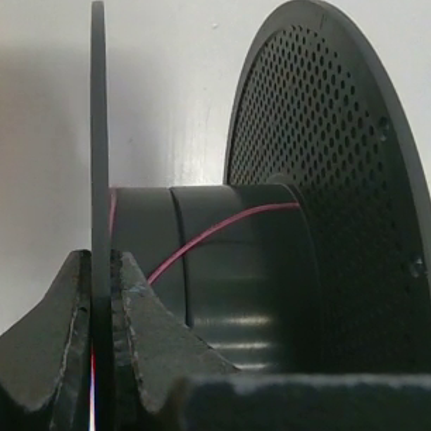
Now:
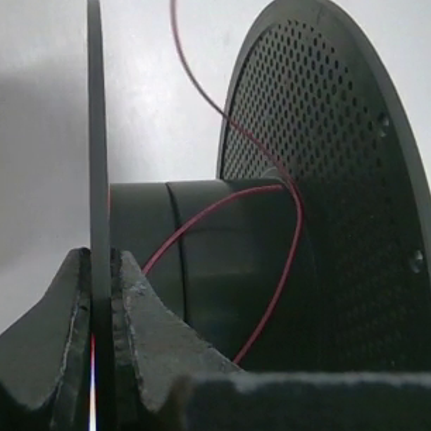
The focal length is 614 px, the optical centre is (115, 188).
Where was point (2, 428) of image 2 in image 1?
on the gripper
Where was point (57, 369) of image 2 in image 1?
on the gripper
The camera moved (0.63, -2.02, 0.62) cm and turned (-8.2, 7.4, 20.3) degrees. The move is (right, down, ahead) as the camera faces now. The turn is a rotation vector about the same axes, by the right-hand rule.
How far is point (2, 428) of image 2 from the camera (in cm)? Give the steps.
Same point in image 1: it moves with the camera, so can't triangulate
Estimated depth ≈ 3.7 cm
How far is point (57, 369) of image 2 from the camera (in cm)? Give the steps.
Same point in image 1: it moves with the camera, so can't triangulate
Estimated depth ≈ 7.7 cm
